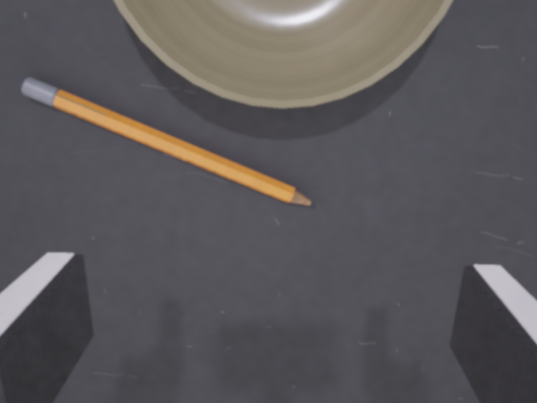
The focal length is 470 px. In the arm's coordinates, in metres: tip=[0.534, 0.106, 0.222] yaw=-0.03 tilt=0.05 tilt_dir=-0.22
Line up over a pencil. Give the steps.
Pencil: at (160, 141)
Spot straight below the gripper: (264, 157)
Gap right in the picture ≈ -0.049 m
Gap up in the picture ≈ 0.010 m
Picture right, in the arm's axes = (cos(yaw), sin(yaw)) = (cos(-0.03), sin(-0.03)) = (1.000, -0.030)
Picture up, in the arm's axes = (-sin(yaw), cos(yaw)) = (0.030, 1.000)
Move = gap right × picture right + gap up × picture up = -0.049 × (1.000, -0.030) + 0.010 × (0.030, 1.000) = (-0.049, 0.011) m
Goal = tip + move = (0.534, 0.106) + (-0.049, 0.011) = (0.485, 0.117) m
Distance to move = √((-0.049)² + 0.011²) = 0.050 m
Lined up before moving (within 0.02 m)? 0.050 ≥ 0.02, so no
